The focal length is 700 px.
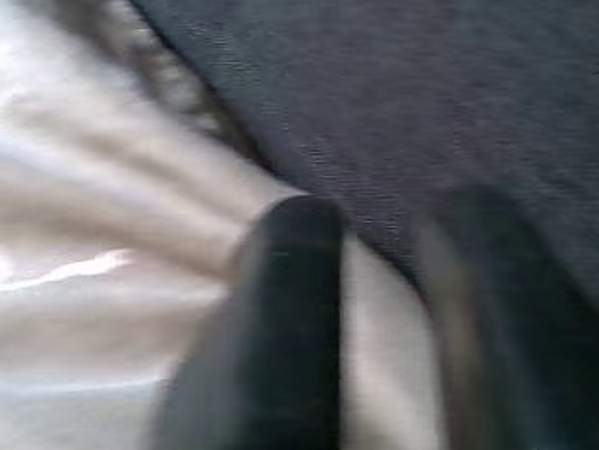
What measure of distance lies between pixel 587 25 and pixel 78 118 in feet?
0.448

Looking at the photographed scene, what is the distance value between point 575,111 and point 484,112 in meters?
0.020

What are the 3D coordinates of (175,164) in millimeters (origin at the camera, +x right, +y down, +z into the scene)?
(-32, -16, 185)

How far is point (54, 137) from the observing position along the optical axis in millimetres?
192

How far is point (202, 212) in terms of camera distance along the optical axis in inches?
6.93

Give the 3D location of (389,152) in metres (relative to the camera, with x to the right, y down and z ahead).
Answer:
(0.021, -0.017, 0.161)

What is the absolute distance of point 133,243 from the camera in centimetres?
17.3

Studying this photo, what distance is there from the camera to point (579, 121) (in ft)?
0.396

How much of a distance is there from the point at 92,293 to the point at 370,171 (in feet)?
0.226

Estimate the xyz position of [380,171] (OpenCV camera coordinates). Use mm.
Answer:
(19, -13, 165)

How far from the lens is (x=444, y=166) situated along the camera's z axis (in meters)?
0.149

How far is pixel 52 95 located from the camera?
7.87 inches

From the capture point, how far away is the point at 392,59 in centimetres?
15.2

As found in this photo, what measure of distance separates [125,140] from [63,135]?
0.017m

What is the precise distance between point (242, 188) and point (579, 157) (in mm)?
86

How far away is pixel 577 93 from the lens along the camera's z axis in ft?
0.391

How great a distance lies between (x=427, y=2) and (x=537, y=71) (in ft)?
0.097

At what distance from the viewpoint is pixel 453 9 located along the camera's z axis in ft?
0.442
